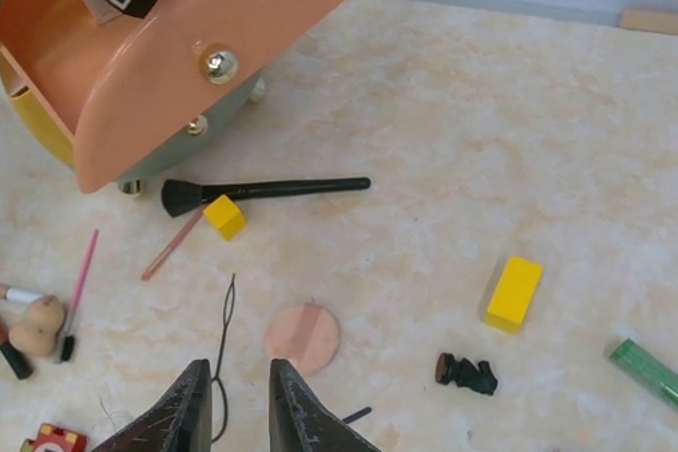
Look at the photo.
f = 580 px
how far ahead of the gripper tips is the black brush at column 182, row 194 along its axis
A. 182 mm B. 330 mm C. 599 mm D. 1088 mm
B. 330 mm
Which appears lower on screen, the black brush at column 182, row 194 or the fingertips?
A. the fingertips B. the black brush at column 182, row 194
A. the fingertips
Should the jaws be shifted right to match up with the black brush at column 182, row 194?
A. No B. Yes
A. No
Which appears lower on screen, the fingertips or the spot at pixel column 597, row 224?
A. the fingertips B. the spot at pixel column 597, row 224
A. the fingertips
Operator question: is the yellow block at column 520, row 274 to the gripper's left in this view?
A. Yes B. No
B. No
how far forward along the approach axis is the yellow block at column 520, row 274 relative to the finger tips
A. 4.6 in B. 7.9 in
B. 7.9 in
